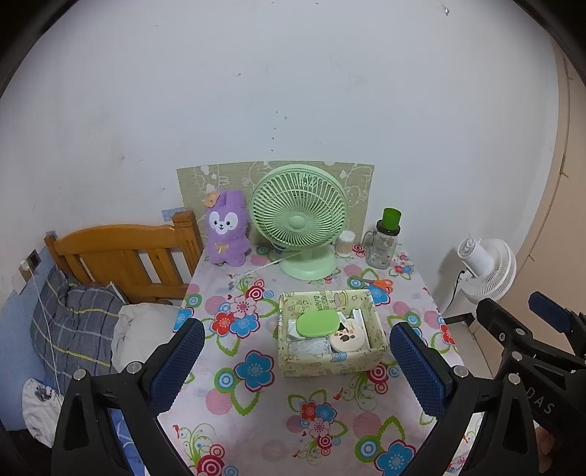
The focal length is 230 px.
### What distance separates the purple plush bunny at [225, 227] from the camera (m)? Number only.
0.616

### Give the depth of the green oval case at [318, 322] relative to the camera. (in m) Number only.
0.460

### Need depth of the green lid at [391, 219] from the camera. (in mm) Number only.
571

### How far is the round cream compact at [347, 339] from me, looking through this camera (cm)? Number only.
42.2

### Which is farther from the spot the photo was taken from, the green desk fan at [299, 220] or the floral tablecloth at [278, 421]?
green desk fan

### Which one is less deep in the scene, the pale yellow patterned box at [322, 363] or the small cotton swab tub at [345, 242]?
pale yellow patterned box

